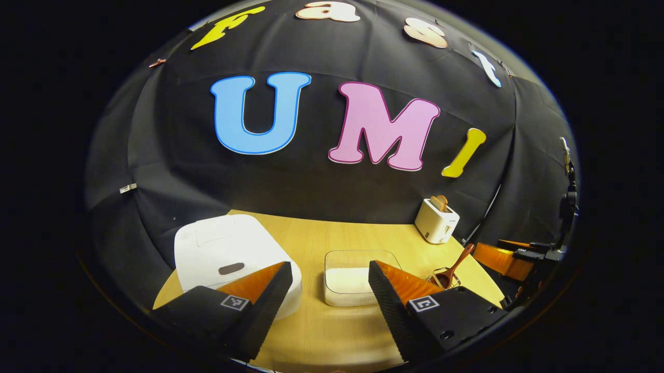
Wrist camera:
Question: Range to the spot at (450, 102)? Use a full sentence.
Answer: The range from the camera to the spot at (450, 102) is 38.1 cm.

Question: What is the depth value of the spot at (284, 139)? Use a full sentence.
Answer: Looking through the camera, the spot at (284, 139) is about 46.8 cm away.

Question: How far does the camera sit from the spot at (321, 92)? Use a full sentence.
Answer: The spot at (321, 92) appears at a camera distance of 39.5 cm.

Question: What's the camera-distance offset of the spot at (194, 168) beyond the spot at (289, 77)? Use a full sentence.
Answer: Along the depth axis, the spot at (194, 168) lies beyond the spot at (289, 77) by 13.3 cm.

